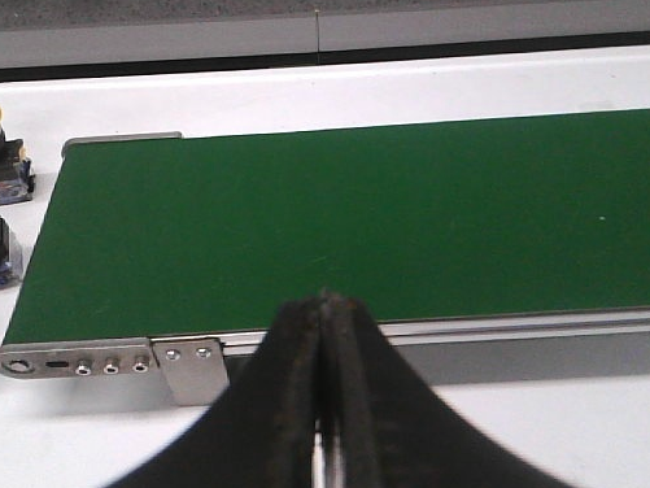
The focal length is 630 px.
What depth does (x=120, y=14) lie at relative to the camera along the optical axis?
52.6 centimetres

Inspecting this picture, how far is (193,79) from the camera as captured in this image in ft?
1.857

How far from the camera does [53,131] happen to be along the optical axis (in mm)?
527

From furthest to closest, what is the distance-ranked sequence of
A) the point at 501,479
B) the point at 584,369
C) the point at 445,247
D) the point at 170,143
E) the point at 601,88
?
the point at 601,88, the point at 170,143, the point at 584,369, the point at 445,247, the point at 501,479

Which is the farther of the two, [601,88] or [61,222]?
[601,88]

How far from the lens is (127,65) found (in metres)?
0.572

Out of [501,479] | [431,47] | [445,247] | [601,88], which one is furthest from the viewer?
[431,47]

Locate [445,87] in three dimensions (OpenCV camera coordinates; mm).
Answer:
(105, -136, 547)

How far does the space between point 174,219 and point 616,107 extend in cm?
37.3

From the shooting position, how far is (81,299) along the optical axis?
0.340 metres

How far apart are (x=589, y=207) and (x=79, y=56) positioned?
1.461 ft

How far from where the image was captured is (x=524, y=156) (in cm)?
39.5

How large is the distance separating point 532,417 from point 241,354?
0.540 ft

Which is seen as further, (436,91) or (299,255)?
(436,91)

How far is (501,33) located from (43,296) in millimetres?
438

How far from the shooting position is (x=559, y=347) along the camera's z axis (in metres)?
0.390

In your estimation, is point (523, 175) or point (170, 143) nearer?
point (523, 175)

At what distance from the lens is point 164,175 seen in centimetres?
39.5

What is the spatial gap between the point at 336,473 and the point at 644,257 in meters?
0.302

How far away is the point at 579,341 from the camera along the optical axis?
39.2 centimetres

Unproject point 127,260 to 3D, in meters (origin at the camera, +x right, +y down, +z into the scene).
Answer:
(-0.110, 0.009, 0.356)

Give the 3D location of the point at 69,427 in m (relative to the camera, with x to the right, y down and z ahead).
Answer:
(-0.145, 0.103, 0.369)

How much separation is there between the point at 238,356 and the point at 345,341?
24.8cm
